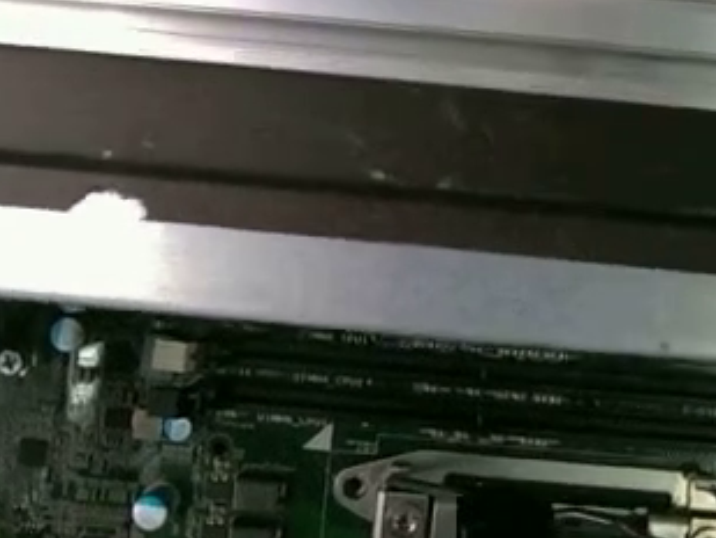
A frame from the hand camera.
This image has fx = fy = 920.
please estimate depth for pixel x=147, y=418 0.220 m
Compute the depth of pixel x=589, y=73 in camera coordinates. 0.240 m
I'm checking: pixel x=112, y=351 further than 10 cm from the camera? yes
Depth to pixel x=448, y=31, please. 0.240 m
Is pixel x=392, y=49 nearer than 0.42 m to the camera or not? yes
